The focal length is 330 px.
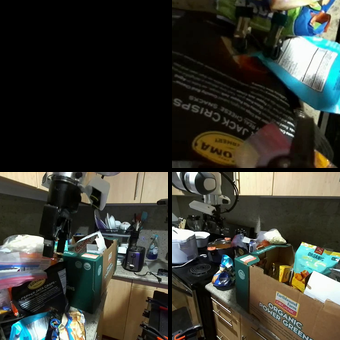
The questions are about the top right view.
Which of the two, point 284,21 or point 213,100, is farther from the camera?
point 284,21

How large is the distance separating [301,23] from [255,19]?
0.076m

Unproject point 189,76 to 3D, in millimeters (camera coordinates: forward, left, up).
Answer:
(351, 62, 7)

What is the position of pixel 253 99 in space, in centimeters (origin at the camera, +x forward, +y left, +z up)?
(36.7, 0.1, -1.6)

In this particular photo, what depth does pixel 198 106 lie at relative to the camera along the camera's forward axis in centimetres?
33.4

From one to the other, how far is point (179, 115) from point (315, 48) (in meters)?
0.222

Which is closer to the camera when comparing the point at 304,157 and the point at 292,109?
the point at 304,157

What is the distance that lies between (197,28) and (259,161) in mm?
186

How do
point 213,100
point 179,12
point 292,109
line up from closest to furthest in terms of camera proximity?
point 213,100 → point 292,109 → point 179,12

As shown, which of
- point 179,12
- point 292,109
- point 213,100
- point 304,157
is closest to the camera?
point 304,157

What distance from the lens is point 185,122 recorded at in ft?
1.036

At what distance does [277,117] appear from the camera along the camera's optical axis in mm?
367

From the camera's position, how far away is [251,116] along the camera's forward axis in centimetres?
34.9

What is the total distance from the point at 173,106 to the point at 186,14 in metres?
0.155

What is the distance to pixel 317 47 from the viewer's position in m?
0.465

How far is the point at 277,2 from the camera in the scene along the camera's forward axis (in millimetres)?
381

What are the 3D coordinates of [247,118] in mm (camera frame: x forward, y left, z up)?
(346, 8, -35)

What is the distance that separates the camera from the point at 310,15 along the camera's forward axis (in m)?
0.376

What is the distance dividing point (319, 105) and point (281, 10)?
4.96 inches

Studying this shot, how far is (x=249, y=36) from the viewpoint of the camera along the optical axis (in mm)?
451

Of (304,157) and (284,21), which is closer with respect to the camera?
(304,157)

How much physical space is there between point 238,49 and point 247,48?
15mm

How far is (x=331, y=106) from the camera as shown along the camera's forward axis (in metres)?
0.410
